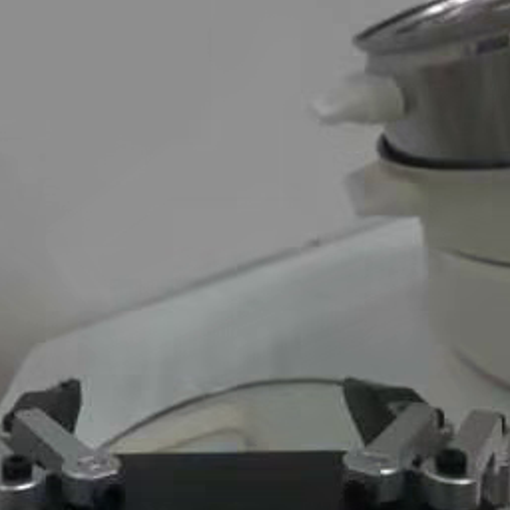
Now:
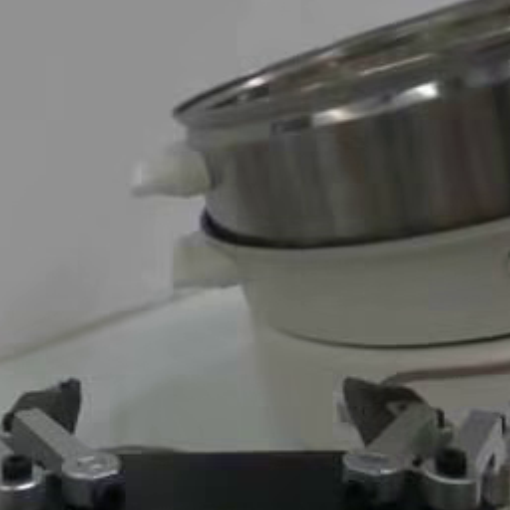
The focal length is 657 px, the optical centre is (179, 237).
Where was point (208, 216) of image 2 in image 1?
[387, 143]
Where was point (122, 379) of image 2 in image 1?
[274, 317]
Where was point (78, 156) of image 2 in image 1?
[222, 103]
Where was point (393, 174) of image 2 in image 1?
out of view
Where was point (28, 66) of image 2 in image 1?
[174, 16]
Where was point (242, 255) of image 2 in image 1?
[430, 181]
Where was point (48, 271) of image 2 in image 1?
[192, 217]
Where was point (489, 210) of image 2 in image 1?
out of view
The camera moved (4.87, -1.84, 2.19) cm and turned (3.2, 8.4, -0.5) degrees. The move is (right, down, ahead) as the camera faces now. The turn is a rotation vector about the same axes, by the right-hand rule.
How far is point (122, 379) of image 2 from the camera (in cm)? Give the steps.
In image 1: (274, 317)
Lens distortion: small
Corrected for the turn = (274, 317) rotated by (-3.2, -8.4, 0.5) degrees = (177, 354)
Disparity in x = 177 - 122 = 55 px
Pixels from centre = 177 - 179 = -2 px
Depth = (focal length * move right - pixels from centre * move ahead) / disparity = (657 * 4.87 - (-2) * 2.19) / 55 = (3199.59 - (-4.38)) / 55 = 3203.97 / 55 = 58.3 cm
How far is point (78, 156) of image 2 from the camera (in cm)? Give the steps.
In image 1: (222, 103)
Lens distortion: small
Corrected for the turn = (222, 103) rotated by (-3.2, -8.4, 0.5) degrees = (127, 141)
Disparity in x = 127 - 78 = 49 px
Pixels from centre = 127 - 179 = -52 px
Depth = (focal length * move right - pixels from centre * move ahead) / disparity = (657 * 4.87 - (-52) * 2.19) / 49 = (3199.59 - (-113.88)) / 49 = 3313.47 / 49 = 67.6 cm
